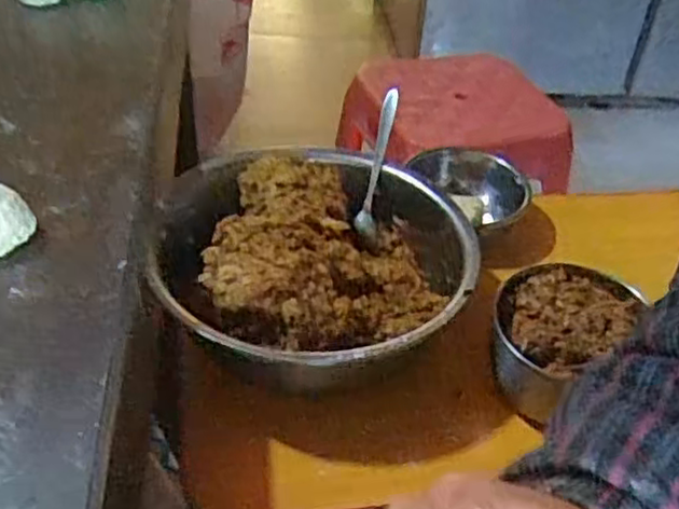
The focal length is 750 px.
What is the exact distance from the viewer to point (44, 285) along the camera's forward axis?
487 mm

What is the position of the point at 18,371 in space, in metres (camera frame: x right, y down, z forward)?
(-0.177, 0.066, 0.422)

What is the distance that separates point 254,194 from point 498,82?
688mm

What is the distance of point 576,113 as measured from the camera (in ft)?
7.310

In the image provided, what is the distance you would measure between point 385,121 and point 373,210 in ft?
0.286

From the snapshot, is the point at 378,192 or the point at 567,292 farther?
the point at 378,192

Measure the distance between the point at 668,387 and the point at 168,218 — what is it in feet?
1.614

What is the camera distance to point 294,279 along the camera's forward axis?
61.0 cm

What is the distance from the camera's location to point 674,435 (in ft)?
0.879

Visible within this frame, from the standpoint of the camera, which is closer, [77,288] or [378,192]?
[77,288]

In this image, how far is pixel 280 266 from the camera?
60.8cm

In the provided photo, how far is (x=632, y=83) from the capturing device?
2228 mm

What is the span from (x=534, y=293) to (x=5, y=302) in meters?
0.423

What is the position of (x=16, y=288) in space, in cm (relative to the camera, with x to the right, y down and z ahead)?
(-20.1, 2.3, 48.4)

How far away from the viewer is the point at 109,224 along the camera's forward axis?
53.9 centimetres

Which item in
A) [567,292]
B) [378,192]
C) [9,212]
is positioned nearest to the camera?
[9,212]

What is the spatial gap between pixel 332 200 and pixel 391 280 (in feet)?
0.354

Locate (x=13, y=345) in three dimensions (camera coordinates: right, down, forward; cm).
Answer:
(-18.7, 5.4, 44.1)

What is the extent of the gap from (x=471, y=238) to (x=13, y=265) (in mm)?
364

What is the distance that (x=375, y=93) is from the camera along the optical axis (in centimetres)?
121.0

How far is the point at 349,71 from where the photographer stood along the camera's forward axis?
91.04 inches

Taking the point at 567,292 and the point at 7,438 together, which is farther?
the point at 567,292

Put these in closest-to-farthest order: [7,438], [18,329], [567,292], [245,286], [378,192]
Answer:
[7,438] → [18,329] → [245,286] → [567,292] → [378,192]
